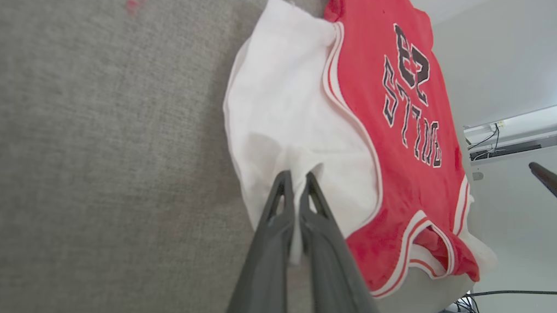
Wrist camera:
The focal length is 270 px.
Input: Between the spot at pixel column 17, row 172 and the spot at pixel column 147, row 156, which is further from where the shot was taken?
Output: In this photo, of the spot at pixel column 147, row 156 and the spot at pixel column 17, row 172, the more distant one is the spot at pixel column 147, row 156.
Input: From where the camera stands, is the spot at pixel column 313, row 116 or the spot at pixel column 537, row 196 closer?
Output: Comparing how far the spot at pixel column 313, row 116 and the spot at pixel column 537, row 196 are from the camera, the nearer is the spot at pixel column 313, row 116.
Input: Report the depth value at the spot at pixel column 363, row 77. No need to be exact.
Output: Judging by eye, the spot at pixel column 363, row 77 is 20 centimetres from the camera.
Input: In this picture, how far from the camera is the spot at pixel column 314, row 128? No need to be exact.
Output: The distance between the lens and the spot at pixel column 314, row 128 is 15 centimetres.
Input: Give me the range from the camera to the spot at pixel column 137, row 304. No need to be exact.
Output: Looking through the camera, the spot at pixel column 137, row 304 is about 10 centimetres away.
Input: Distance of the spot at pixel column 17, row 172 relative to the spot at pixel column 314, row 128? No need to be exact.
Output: The distance separating the spot at pixel column 314, row 128 and the spot at pixel column 17, row 172 is roughly 12 centimetres.
